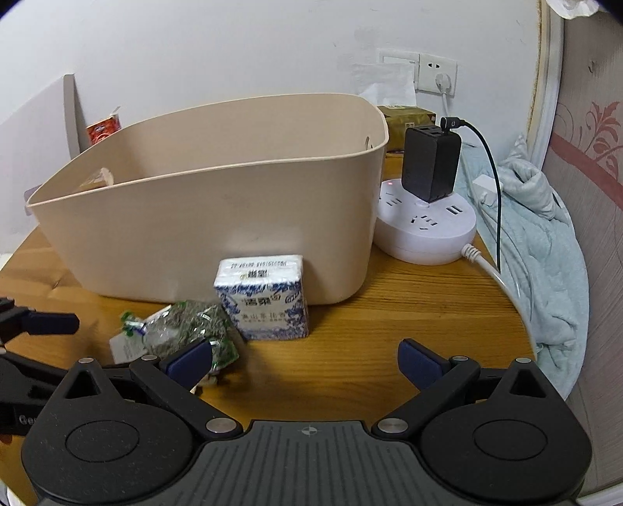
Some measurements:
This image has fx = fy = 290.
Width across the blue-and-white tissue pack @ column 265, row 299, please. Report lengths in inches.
1.9 in
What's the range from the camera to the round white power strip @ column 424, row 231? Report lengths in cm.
23.2 cm
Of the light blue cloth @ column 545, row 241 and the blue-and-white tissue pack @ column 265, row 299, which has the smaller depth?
the blue-and-white tissue pack
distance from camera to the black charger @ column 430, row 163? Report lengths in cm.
23.8 cm
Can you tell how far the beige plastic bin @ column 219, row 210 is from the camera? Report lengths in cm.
14.2 cm
